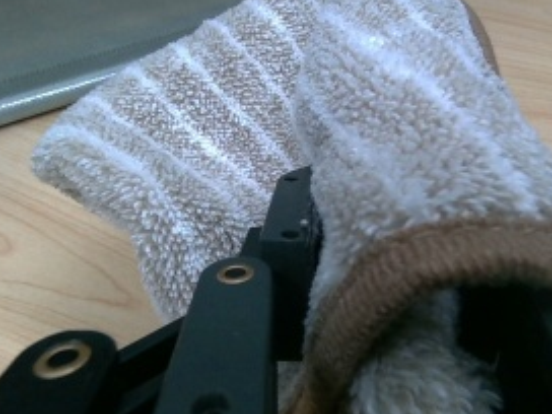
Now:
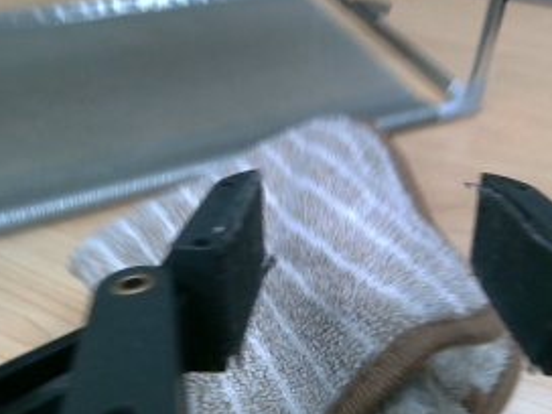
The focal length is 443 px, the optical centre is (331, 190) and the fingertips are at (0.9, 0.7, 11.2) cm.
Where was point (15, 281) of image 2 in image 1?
out of view
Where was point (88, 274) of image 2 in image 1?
[76, 177]
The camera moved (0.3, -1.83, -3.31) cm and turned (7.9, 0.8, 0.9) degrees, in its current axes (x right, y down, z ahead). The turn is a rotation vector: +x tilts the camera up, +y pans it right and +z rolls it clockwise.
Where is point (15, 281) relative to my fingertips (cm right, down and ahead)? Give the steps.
In image 1: out of view, so can't triangulate
Depth ≈ 19.4 cm
Right of the camera ≈ -14.0 cm
Down from the camera ≈ 4.0 cm
Offset = (right, down, depth) − fingertips = (-14.0, 4.0, 19.4) − (0.9, 0.7, 11.2) = (-14.9, 3.3, 8.2) cm
Between the fingers? no
